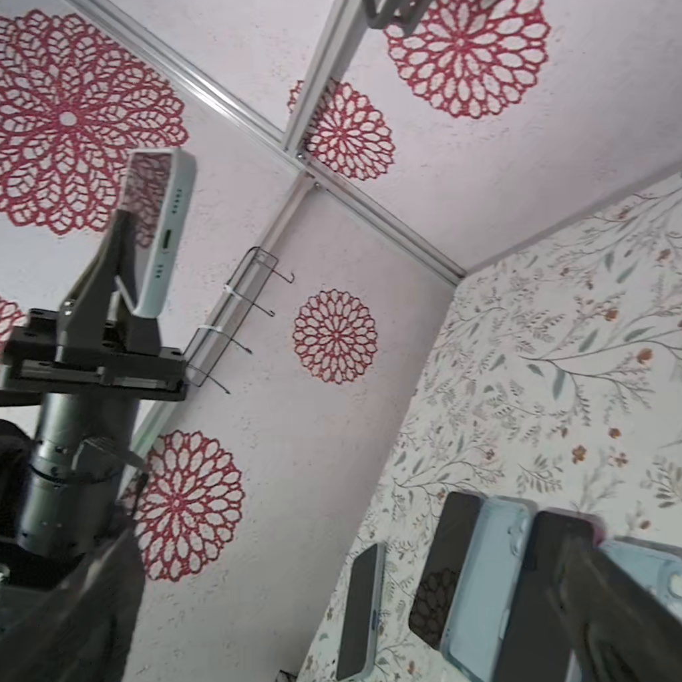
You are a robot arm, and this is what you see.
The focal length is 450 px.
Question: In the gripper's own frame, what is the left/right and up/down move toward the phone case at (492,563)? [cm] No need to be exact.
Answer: 14 cm to the right, 32 cm down

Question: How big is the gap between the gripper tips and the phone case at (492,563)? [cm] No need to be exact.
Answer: around 42 cm

